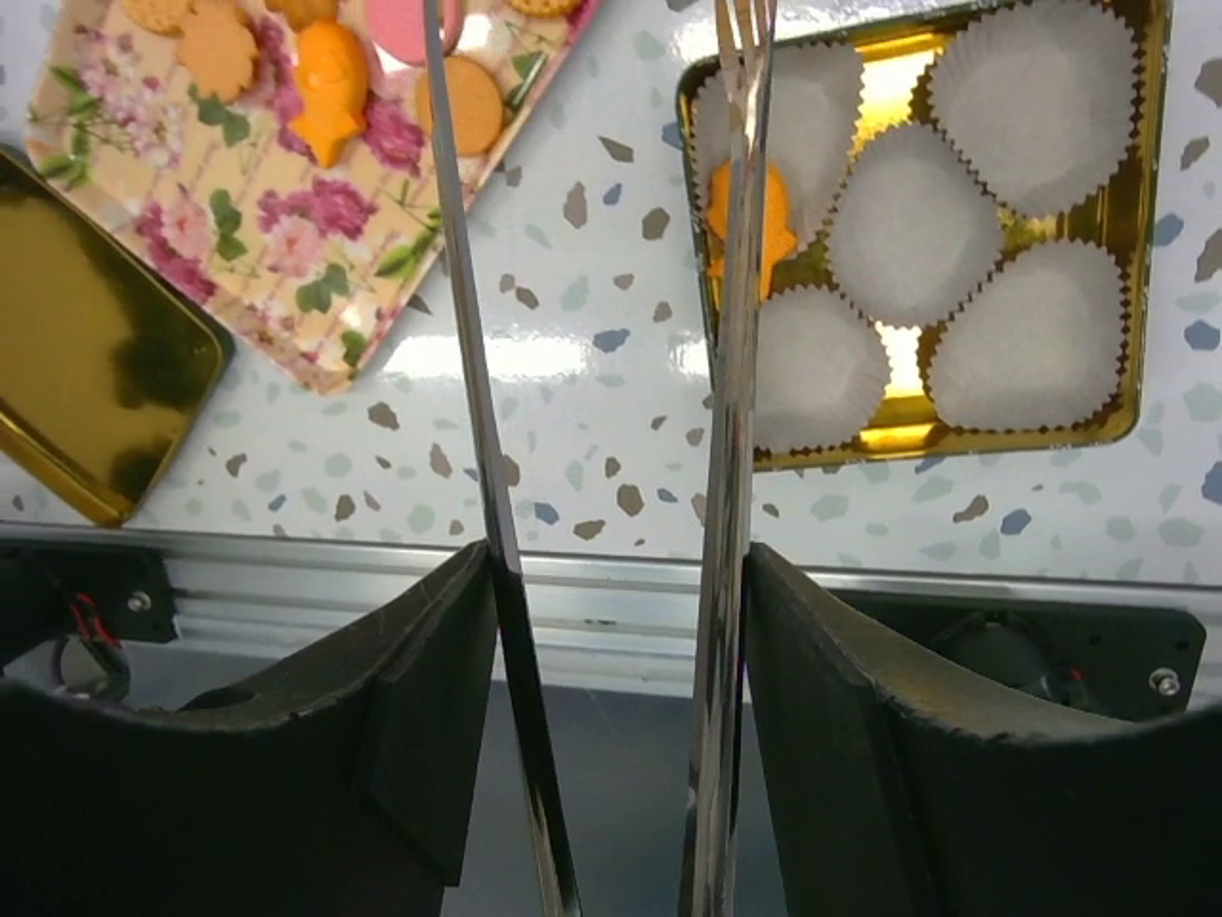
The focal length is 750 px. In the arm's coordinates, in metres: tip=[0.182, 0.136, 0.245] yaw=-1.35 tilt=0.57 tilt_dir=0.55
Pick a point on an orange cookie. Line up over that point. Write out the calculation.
Orange cookie: pixel (218, 52)
Where the gripper would land: (722, 346)
Offset right in the image ≈ -0.238 m
Offset up in the image ≈ 0.134 m
Image right, in the arm's axes = (cos(yaw), sin(yaw)) = (cos(-1.35), sin(-1.35)) = (0.219, -0.976)
Image up, in the arm's axes = (-sin(yaw), cos(yaw)) = (0.976, 0.219)
Move = offset right * image right + offset up * image up = -0.238 * (0.219, -0.976) + 0.134 * (0.976, 0.219) = (0.079, 0.262) m
Target = tip + move = (0.182, 0.136) + (0.079, 0.262) = (0.261, 0.398) m
Length of the move = sqrt(0.079^2 + 0.262^2) = 0.274 m
Lined up already (within 0.02 m)? 0.274 >= 0.02, so no
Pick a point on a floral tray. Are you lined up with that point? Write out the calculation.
Floral tray: pixel (308, 256)
Where the gripper would land: (722, 346)
Offset right in the image ≈ -0.218 m
Offset up in the image ≈ 0.041 m
Image right, in the arm's axes = (cos(yaw), sin(yaw)) = (cos(-1.35), sin(-1.35)) = (0.219, -0.976)
Image up, in the arm's axes = (-sin(yaw), cos(yaw)) = (0.976, 0.219)
Move = offset right * image right + offset up * image up = -0.218 * (0.219, -0.976) + 0.041 * (0.976, 0.219) = (-0.008, 0.222) m
Target = tip + move = (0.182, 0.136) + (-0.008, 0.222) = (0.174, 0.358) m
Length of the move = sqrt((-0.008)^2 + 0.222^2) = 0.222 m
Lined up (within 0.02 m)? 0.222 >= 0.02, so no
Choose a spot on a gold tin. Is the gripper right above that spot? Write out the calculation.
Gold tin: pixel (1114, 218)
Where the gripper would land: (722, 346)
Offset right in the image ≈ 0.154 m
Offset up in the image ≈ 0.063 m
Image right, in the arm's axes = (cos(yaw), sin(yaw)) = (cos(-1.35), sin(-1.35)) = (0.219, -0.976)
Image up, in the arm's axes = (-sin(yaw), cos(yaw)) = (0.976, 0.219)
Move = offset right * image right + offset up * image up = 0.154 * (0.219, -0.976) + 0.063 * (0.976, 0.219) = (0.095, -0.137) m
Target = tip + move = (0.182, 0.136) + (0.095, -0.137) = (0.277, -0.001) m
Length of the move = sqrt(0.095^2 + (-0.137)^2) = 0.167 m
Lined up (within 0.02 m)? 0.167 >= 0.02, so no
